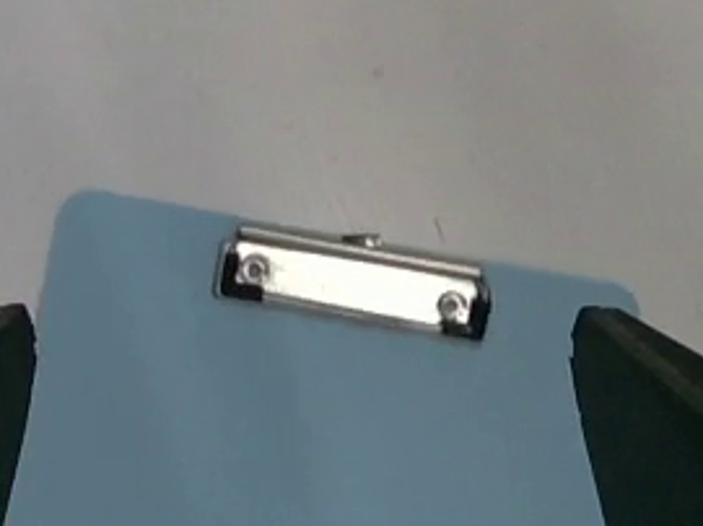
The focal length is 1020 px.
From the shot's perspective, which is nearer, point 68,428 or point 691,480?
point 691,480

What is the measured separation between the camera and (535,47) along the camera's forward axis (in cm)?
38.4

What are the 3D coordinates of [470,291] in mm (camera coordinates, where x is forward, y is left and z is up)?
(376, -43, -10)

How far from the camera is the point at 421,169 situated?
1.234ft

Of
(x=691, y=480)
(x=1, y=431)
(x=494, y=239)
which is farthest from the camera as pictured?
(x=494, y=239)

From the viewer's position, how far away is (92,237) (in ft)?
1.17

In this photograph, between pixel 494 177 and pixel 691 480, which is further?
pixel 494 177

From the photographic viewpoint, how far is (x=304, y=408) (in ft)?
1.20

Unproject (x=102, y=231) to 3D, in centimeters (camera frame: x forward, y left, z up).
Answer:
(35.7, 8.8, 1.1)

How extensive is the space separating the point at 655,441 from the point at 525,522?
27.1 centimetres

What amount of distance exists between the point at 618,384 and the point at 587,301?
25.9cm

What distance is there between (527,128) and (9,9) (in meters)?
0.20

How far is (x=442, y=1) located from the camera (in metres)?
0.38

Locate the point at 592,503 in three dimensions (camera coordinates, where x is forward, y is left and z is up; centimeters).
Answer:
(38.2, -8.7, -8.7)

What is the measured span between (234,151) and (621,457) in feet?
0.84

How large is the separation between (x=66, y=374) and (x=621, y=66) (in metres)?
0.23

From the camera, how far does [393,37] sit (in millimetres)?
376

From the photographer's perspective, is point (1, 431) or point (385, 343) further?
point (385, 343)

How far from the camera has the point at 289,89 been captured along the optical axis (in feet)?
1.21

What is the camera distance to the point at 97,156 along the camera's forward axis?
35.8cm

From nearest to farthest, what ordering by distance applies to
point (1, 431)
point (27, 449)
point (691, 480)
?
point (691, 480) < point (1, 431) < point (27, 449)

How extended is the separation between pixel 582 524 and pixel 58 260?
0.21m

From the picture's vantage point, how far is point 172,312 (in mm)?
360
